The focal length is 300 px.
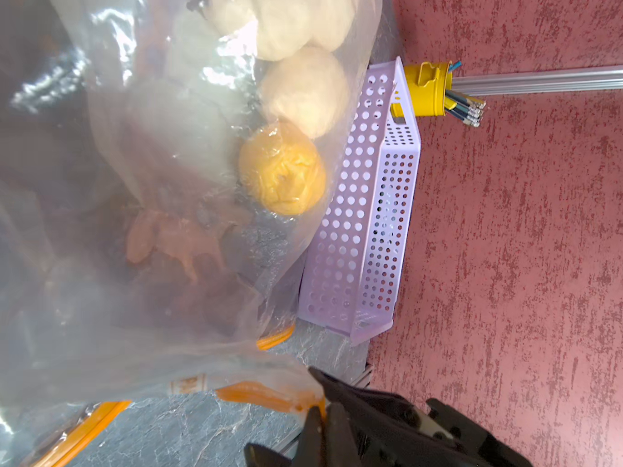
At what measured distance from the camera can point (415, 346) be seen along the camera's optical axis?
2.547 feet

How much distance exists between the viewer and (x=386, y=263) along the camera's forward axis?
0.586 m

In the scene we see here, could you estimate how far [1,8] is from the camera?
0.135 m

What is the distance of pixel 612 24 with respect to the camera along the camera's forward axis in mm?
567

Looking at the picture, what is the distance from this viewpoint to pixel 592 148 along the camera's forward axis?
0.679m

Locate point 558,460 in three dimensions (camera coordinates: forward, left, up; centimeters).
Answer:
(61.4, -53.4, -45.9)

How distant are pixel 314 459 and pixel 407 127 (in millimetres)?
538

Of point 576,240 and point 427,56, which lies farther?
point 427,56

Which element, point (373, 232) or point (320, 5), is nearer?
point (320, 5)

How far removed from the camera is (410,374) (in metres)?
0.770

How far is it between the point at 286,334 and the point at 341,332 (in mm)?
69

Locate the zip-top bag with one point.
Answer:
(81, 213)

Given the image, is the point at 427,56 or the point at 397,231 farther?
the point at 427,56

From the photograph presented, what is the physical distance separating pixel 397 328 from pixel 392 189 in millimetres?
382

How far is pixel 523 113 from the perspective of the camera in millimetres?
752

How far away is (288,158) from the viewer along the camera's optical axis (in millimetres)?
243

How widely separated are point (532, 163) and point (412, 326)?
0.478 meters

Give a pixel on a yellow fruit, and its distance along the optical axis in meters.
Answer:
(281, 168), 0.244 meters

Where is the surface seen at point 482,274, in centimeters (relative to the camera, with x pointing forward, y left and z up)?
(73.5, -42.5, -9.7)
